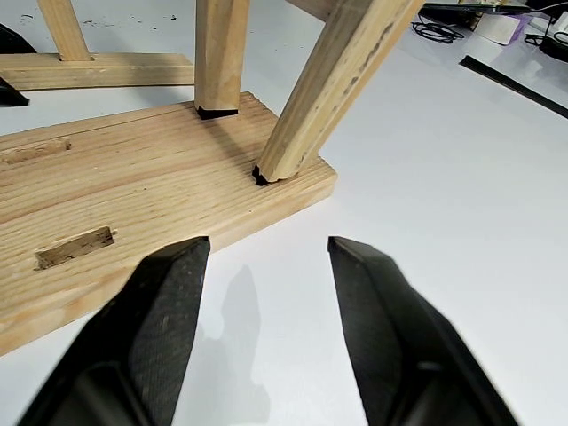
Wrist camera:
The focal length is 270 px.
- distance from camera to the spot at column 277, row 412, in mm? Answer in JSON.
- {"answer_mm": 121}
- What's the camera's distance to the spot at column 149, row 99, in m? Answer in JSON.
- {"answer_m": 0.255}
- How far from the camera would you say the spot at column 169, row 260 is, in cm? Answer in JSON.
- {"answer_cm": 7.5}
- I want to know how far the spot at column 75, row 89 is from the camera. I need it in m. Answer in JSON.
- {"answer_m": 0.245}
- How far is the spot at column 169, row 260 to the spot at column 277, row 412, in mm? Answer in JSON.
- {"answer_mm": 92}
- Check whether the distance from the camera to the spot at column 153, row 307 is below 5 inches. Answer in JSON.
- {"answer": true}
